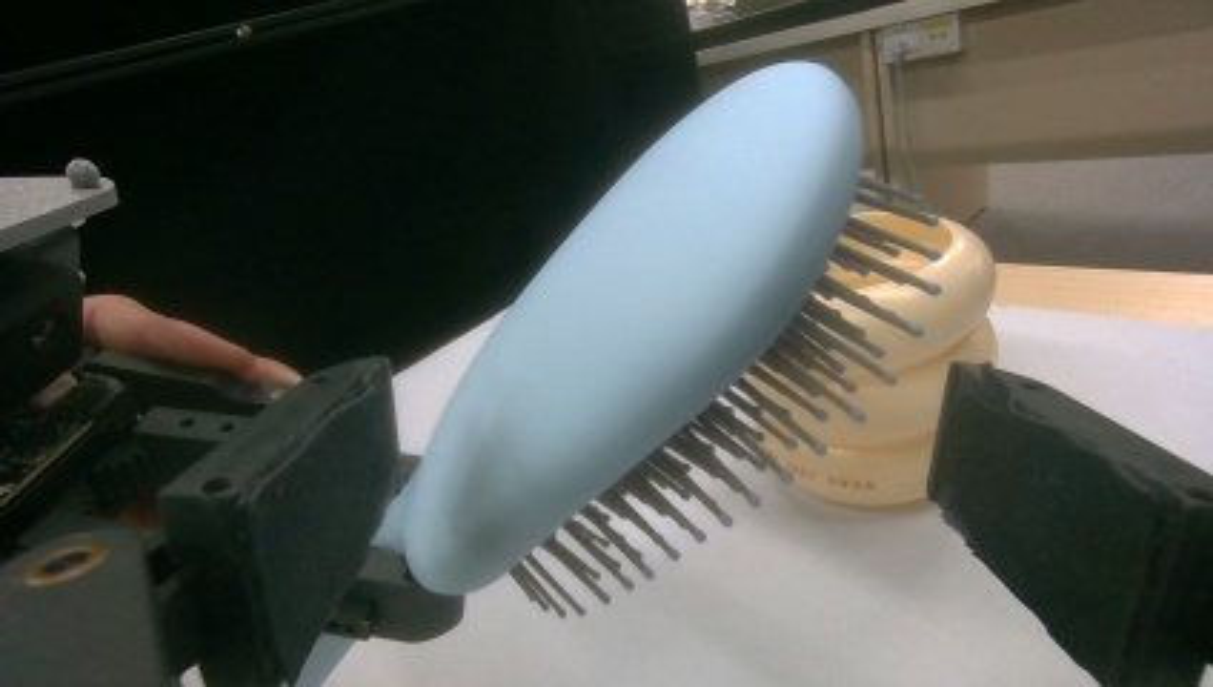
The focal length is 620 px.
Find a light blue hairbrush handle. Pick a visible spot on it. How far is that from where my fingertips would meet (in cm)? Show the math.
Where the fingertips would meet: pixel (654, 379), depth ≈ 11.2 cm
Light blue hairbrush handle: pixel (659, 301), depth ≈ 8.1 cm
Ahead = object depth − fingertip depth = 8.1 − 11.2 = -3.1 cm
Right of the fingertips ≈ -0.2 cm
Down from the fingertips ≈ -1.2 cm
Total distance = √(ahead² + right² + down²) = √((-3.1)² + (-0.2)² + (-1.2)²) = 3.3 cm
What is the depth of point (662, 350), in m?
0.078
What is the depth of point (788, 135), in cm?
7.8
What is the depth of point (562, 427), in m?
0.088
